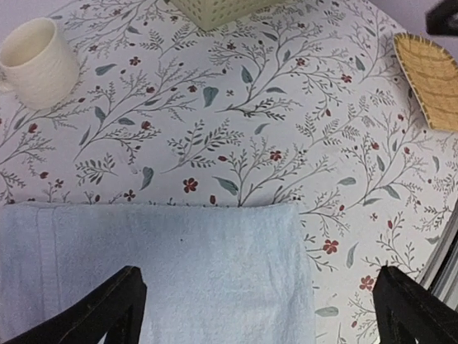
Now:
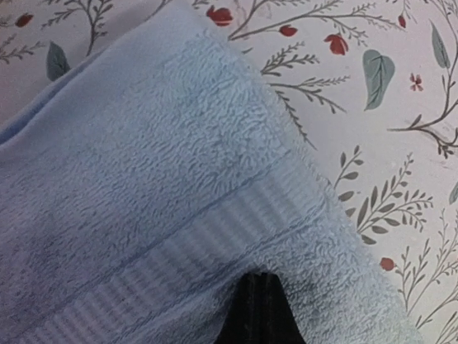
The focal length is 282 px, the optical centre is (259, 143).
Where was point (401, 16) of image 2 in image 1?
[224, 69]
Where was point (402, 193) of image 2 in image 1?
[224, 132]
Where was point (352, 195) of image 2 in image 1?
[201, 135]
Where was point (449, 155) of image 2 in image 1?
[251, 116]
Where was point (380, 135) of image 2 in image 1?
[211, 114]
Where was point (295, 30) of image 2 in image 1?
[176, 88]
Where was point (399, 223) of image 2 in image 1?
[225, 143]
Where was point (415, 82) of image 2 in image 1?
[229, 93]
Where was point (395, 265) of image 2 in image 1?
[227, 159]
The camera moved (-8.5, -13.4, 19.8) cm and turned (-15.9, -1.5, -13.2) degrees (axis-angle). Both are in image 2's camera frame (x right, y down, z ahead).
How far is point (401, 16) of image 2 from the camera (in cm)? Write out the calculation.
Match in image 1: (224, 69)
Lens distortion: too large to triangulate
Depth: about 13.7 cm
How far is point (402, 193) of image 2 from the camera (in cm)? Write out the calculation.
Match in image 1: (224, 132)
Lens distortion: too large to triangulate
Depth: about 11.9 cm
